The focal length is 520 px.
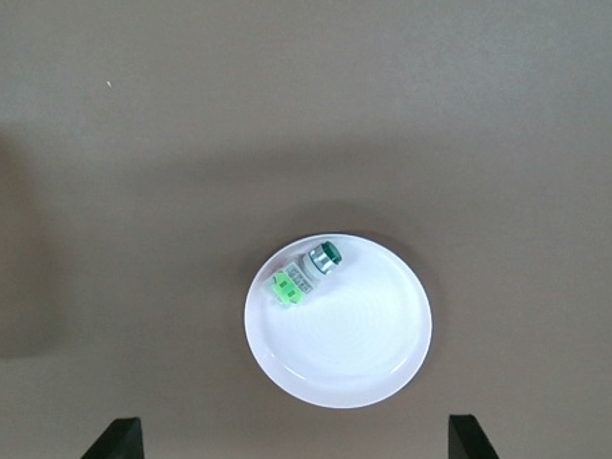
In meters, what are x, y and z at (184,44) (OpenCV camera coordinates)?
(-0.111, -0.169, 0.482)

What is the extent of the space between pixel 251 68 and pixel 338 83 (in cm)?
8.1

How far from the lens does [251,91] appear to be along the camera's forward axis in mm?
481

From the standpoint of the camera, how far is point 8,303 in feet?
1.90

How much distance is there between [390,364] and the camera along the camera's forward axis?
0.52 metres

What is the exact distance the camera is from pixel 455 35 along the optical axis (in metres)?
0.44

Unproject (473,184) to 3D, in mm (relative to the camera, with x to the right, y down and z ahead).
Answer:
(153, -42, 467)

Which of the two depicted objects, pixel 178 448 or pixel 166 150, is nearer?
pixel 166 150

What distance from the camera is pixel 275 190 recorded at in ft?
1.64

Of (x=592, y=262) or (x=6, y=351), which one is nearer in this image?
(x=592, y=262)

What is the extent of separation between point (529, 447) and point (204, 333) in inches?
14.10

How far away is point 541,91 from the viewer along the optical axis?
43.9 cm

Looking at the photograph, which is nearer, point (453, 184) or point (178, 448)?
point (453, 184)

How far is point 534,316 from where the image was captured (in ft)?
1.59

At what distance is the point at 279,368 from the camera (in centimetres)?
53.4

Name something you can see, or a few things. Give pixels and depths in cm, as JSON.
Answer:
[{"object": "pink plate", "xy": [360, 344], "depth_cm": 51.9}]

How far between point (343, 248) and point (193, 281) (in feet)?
0.53

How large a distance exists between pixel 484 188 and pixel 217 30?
28.1 centimetres
